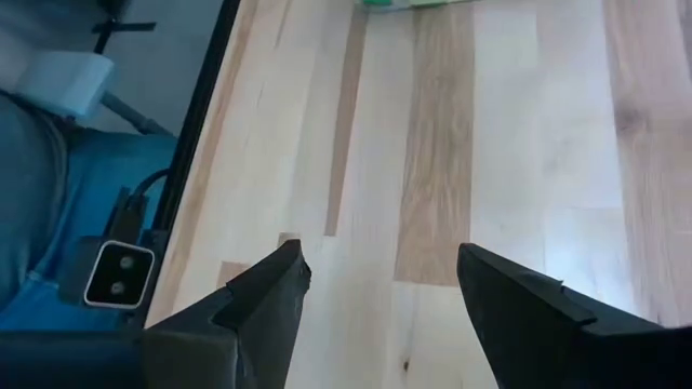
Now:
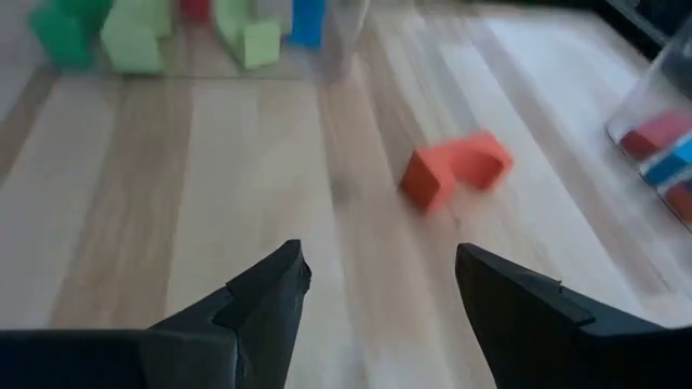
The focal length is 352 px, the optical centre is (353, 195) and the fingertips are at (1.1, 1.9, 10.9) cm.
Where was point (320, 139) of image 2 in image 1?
[605, 62]
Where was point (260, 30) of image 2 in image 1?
out of view
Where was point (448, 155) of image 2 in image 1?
out of view
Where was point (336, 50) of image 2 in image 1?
out of view
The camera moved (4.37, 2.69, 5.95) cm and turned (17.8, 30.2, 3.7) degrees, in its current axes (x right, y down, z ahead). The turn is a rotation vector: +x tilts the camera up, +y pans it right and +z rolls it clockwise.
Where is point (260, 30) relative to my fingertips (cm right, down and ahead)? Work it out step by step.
Same point in image 1: out of view, so can't triangulate
Depth by eye ≈ 26.8 cm
Right of the camera = (x - centre x) * depth / focal length = (260 - 353) * 26.8 / 352 = -7.1 cm
Down from the camera = (y - centre y) * depth / focal length = (30 - 195) * 26.8 / 352 = -12.6 cm
From the fingertips = (right, down, depth) - fingertips = (-7.1, -12.6, 26.8) - (1.1, 1.9, 10.9) = (-8.2, -14.5, 15.9) cm
Between the fingers? no
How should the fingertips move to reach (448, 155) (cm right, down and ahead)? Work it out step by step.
Same point in image 1: out of view, so can't triangulate
Depth by eye ≈ 21.6 cm
Right of the camera = (x - centre x) * depth / focal length = (448 - 353) * 21.6 / 352 = 5.8 cm
Down from the camera = (y - centre y) * depth / focal length = (155 - 195) * 21.6 / 352 = -2.5 cm
From the fingertips = (right, down, depth) - fingertips = (5.8, -2.5, 21.6) - (1.1, 1.9, 10.9) = (4.7, -4.4, 10.7) cm
Between the fingers? no
